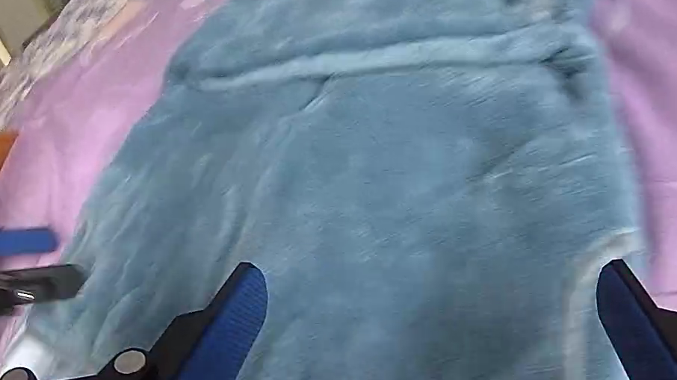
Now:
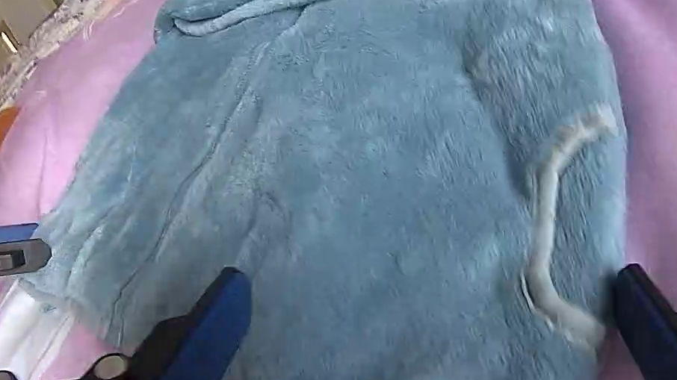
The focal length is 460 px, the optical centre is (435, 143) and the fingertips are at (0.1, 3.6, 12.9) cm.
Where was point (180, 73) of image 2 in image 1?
[193, 130]
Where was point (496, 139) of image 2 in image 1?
[526, 248]
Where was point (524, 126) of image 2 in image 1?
[554, 239]
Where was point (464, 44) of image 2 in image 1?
[493, 144]
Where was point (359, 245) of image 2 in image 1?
[392, 341]
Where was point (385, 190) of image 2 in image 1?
[415, 289]
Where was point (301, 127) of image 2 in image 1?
[327, 214]
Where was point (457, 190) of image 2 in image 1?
[487, 295]
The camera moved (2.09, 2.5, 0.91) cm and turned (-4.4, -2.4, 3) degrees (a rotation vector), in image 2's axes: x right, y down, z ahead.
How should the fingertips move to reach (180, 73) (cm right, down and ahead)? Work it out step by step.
Same point in image 1: (193, 130)
Lens distortion: too large to triangulate
Depth by eye ≈ 27.3 cm
Right of the camera ≈ -17.1 cm
Down from the camera ≈ -4.7 cm
Offset = (right, down, depth) − fingertips = (-17.1, -4.7, 27.3) − (0.1, 3.6, 12.9) = (-17.2, -8.3, 14.4) cm
Would closing now pinch that exact spot? no
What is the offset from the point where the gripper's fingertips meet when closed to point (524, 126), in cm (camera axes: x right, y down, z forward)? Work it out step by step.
Same point in image 1: (554, 239)
Lens distortion: small
Without the rotation = (554, 239) rotated by (4.4, 2.4, -3) degrees = (577, 197)
Shift in y = 197 − 126 = 71 px
Pixels from centre = 197 − 143 = 54 px
Depth = (focal length × move down − pixels from centre × move ahead) ÷ shift = (460 × 2.5 − 54 × 0.91) ÷ 71 = (1150 − 49.14) ÷ 71 = 1100.86 ÷ 71 = 15.5 cm
Right of the camera = (x − centre x) × depth ÷ focal length = (524 − 435) × 15.5 ÷ 460 = 3.0 cm
Down from the camera = (y − centre y) × depth ÷ focal length = (126 − 143) × 15.5 ÷ 460 = -0.6 cm
Offset = (right, down, depth) − fingertips = (3.0, -0.6, 15.5) − (0.1, 3.6, 12.9) = (2.9, -4.2, 2.6) cm
Would closing now pinch that exact spot? no
